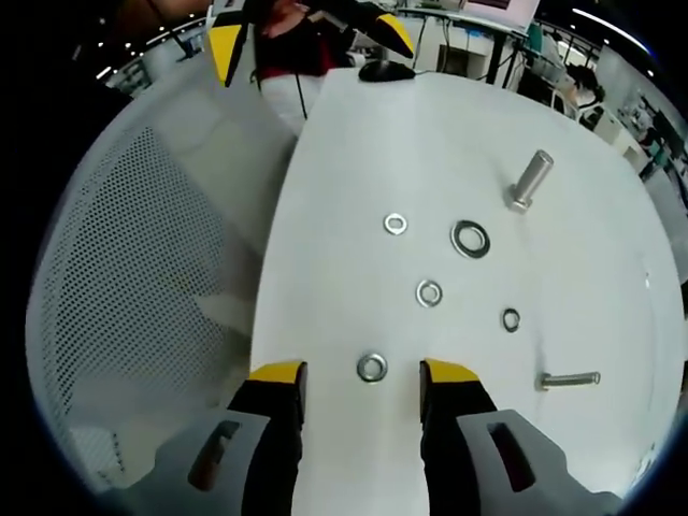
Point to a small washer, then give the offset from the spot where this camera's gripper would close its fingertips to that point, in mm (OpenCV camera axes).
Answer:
[373,369], offset (10, 4, 5)

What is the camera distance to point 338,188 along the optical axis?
0.19 metres

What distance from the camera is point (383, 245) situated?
166 mm

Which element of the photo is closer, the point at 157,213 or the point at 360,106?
the point at 157,213

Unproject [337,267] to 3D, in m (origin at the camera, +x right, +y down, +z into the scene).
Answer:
(-0.010, 0.003, 0.161)

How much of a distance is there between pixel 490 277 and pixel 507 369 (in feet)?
0.23

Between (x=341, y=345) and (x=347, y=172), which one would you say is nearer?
(x=341, y=345)

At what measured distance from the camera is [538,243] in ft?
0.52

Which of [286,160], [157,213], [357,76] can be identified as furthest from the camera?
[357,76]

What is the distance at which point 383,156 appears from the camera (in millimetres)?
208

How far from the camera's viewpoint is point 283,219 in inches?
7.15

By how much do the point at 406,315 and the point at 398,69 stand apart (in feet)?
1.34

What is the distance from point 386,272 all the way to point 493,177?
161 millimetres

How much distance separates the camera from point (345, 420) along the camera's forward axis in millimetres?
117

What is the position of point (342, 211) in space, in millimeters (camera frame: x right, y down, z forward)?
(-7, -42, 181)

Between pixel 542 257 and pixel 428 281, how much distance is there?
0.12 metres

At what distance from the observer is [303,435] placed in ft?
0.37

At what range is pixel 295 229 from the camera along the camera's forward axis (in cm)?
17.6
